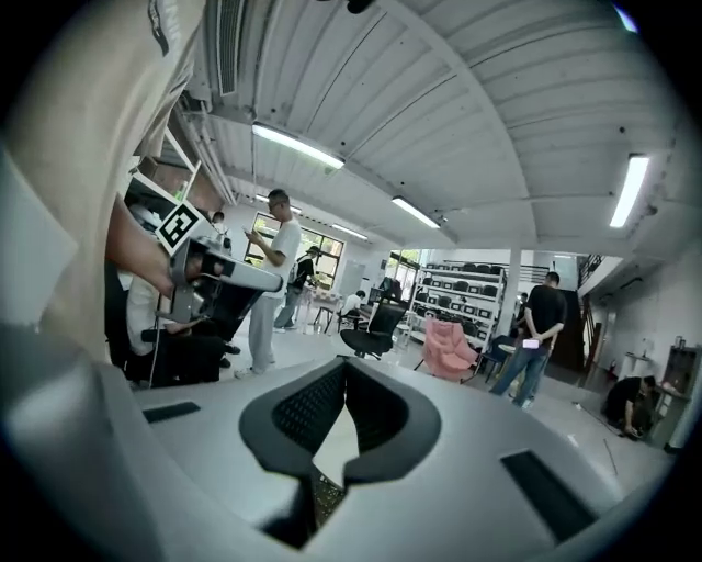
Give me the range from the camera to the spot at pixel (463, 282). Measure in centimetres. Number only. 320.1
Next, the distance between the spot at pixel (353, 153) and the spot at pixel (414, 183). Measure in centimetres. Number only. 109.6
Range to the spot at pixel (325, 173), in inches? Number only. 109.0
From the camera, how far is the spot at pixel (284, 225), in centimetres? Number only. 125.8
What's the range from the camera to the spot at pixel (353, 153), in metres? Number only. 2.076
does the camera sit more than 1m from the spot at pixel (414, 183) yes
